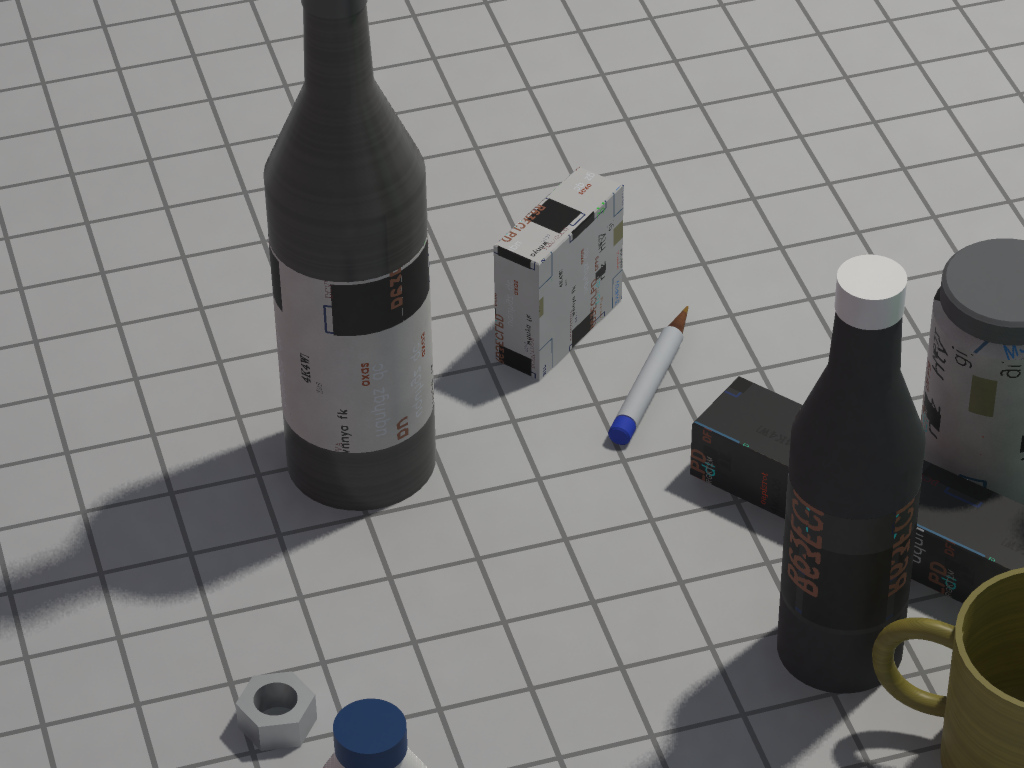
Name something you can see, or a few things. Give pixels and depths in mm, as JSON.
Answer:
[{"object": "bottle", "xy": [852, 490], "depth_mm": 1387}, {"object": "marker", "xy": [648, 381], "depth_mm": 1621}]

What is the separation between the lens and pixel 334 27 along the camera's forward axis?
4.592 ft

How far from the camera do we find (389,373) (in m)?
1.514

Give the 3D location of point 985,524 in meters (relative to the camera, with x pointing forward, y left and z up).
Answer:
(1.507, -0.227, -0.067)

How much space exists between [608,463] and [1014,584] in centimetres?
25.2

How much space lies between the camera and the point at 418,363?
60.10 inches

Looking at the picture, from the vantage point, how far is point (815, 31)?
1.866 meters

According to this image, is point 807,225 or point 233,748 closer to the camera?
point 233,748

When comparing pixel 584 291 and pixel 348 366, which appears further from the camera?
pixel 584 291

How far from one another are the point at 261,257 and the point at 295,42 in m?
0.198

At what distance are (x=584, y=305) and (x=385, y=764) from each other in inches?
17.03

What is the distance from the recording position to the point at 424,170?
1.471 metres

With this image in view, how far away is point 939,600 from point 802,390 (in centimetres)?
16.1

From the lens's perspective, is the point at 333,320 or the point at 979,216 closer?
the point at 333,320

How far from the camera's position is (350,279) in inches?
57.79

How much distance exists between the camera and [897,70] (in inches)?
72.29

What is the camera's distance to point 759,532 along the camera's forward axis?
1556mm

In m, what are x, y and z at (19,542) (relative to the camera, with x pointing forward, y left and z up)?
(1.556, 0.244, -0.078)
